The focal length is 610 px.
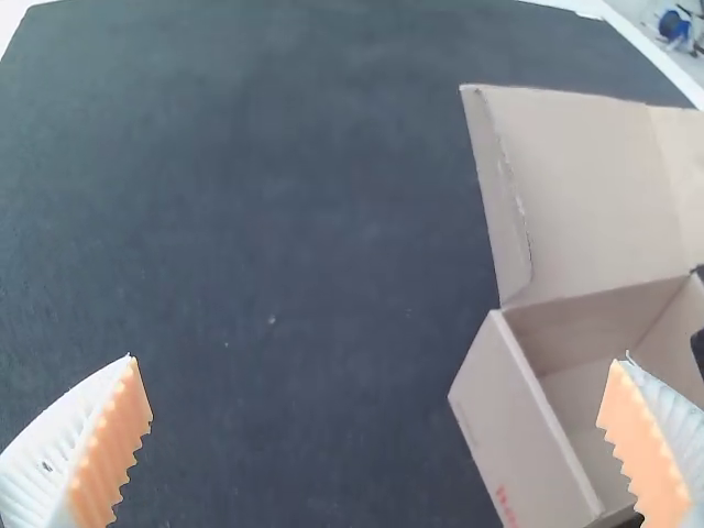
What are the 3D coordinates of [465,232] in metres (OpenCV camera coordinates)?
(0.070, -0.034, 0.489)

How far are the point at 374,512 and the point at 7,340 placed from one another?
0.860 ft

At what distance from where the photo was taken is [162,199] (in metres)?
0.447

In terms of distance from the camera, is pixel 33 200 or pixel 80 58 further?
pixel 80 58

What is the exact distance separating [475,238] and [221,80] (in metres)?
0.307

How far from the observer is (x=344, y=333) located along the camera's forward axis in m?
0.396

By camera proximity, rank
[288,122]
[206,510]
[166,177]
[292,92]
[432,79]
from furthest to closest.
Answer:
[432,79] → [292,92] → [288,122] → [166,177] → [206,510]

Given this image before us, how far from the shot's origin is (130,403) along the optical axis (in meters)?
0.116

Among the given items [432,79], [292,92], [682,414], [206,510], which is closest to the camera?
[682,414]

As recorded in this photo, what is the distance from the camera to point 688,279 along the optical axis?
1.228 feet

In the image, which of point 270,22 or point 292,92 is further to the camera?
point 270,22

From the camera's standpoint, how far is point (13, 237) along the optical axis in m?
0.388

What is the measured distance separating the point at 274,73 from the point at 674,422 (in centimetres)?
58.3

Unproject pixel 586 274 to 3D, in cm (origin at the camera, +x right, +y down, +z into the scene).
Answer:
(12.1, 0.0, 33.7)

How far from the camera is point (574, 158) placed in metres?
0.348

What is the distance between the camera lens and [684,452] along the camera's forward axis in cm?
9.2

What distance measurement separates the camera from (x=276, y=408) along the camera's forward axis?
34.9 centimetres

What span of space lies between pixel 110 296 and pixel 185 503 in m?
0.156

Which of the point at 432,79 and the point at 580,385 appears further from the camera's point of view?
the point at 432,79

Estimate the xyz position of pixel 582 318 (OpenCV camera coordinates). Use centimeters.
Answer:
(12.7, 2.7, 36.0)

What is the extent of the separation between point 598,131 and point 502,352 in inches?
6.45

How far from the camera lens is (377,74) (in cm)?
64.3

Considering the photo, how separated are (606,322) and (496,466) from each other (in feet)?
0.415
